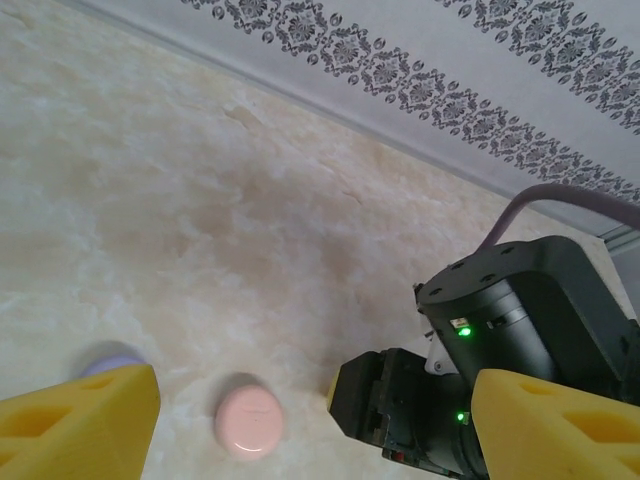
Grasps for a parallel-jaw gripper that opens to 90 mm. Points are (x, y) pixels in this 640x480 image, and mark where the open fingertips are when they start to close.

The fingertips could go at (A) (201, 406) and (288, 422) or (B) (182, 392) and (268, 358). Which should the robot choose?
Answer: A

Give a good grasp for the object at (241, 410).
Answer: [[235, 374], [256, 475]]

